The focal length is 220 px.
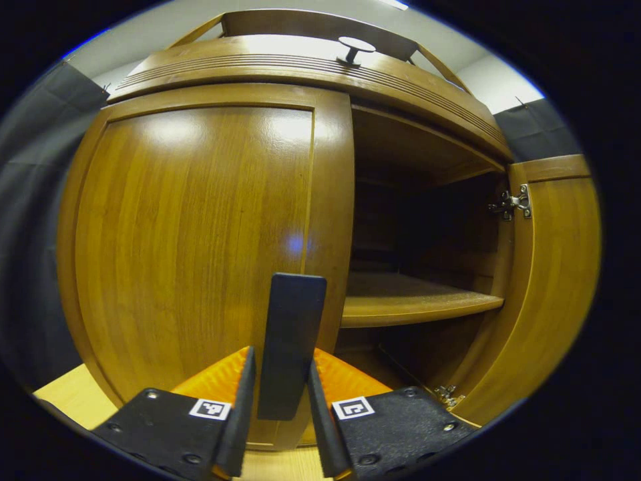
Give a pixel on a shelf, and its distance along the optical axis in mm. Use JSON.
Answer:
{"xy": [414, 300], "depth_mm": 261}

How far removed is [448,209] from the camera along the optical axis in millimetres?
392

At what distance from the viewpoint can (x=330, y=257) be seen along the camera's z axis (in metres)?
0.210

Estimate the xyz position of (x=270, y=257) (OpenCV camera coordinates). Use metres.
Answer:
(-0.049, 0.019, 0.205)

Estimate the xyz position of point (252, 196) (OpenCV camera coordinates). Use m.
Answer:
(-0.066, -0.050, 0.199)

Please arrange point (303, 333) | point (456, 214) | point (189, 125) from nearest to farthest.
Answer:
1. point (303, 333)
2. point (189, 125)
3. point (456, 214)

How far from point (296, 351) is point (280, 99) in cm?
27.0

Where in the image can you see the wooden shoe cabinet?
[322,67]

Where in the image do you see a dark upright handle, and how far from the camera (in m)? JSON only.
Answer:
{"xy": [292, 314], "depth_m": 0.114}

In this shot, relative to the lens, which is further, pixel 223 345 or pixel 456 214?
pixel 456 214

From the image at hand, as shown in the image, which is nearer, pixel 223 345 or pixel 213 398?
pixel 213 398

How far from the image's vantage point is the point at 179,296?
182 millimetres

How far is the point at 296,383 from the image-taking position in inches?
4.38

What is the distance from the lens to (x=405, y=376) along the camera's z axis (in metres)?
0.412

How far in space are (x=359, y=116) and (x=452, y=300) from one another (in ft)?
0.982

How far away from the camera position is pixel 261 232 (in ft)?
0.663

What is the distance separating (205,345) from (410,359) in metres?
0.483

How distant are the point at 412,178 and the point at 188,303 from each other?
517 millimetres

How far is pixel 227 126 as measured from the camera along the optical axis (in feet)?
0.610

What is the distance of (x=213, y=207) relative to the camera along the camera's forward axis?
190 millimetres
